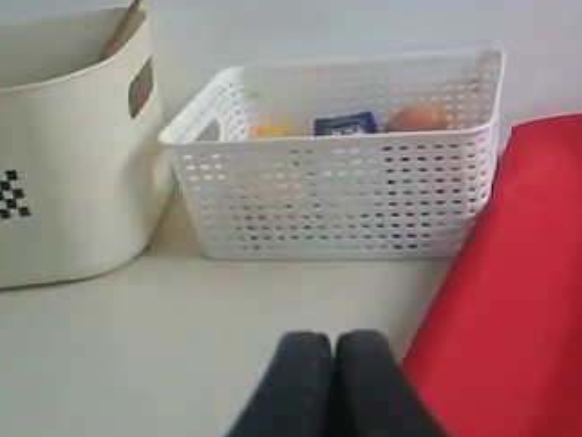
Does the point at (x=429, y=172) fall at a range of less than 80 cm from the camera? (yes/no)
yes
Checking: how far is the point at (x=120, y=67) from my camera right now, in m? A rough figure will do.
around 0.57 m
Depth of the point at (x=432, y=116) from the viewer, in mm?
around 627 mm
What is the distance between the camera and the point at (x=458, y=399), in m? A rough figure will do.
around 0.42 m
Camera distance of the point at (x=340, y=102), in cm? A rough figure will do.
around 67 cm
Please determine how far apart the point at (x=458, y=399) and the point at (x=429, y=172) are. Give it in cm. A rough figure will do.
around 15 cm
